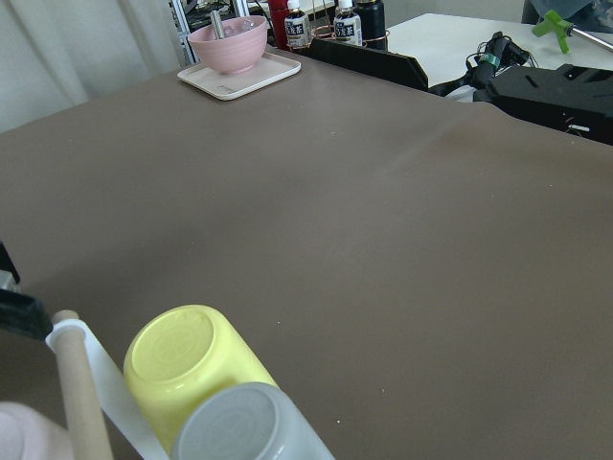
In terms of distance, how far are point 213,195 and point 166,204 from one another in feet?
0.235

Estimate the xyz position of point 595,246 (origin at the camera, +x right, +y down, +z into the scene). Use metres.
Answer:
(0.284, 0.018, 0.437)

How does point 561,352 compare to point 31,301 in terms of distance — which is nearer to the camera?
point 31,301

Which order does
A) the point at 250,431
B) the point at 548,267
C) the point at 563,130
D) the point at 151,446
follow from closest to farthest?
the point at 250,431, the point at 151,446, the point at 548,267, the point at 563,130

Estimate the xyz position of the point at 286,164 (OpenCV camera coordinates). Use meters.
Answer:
(-0.032, -0.100, 0.688)

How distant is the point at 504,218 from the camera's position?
1.620 ft

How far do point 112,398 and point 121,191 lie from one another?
52.5cm

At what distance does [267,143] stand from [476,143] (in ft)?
1.102

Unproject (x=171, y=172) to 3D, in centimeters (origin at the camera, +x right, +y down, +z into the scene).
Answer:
(-22.6, -9.3, 73.8)

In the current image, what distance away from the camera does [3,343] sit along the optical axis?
486 millimetres

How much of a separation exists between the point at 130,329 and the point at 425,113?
553 mm

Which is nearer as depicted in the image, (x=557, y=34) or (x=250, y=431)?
(x=250, y=431)

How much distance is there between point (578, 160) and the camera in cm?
55.2

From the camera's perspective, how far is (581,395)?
32.6 centimetres

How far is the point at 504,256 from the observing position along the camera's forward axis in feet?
1.474

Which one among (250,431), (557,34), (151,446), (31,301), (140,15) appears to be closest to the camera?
(250,431)

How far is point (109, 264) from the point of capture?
564 mm

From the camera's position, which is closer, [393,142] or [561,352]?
[561,352]

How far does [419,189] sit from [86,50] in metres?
1.523

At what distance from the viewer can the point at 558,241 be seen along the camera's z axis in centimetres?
45.1

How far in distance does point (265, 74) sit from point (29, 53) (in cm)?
100.9

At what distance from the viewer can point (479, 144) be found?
2.059 feet

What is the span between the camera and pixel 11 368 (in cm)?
45.4
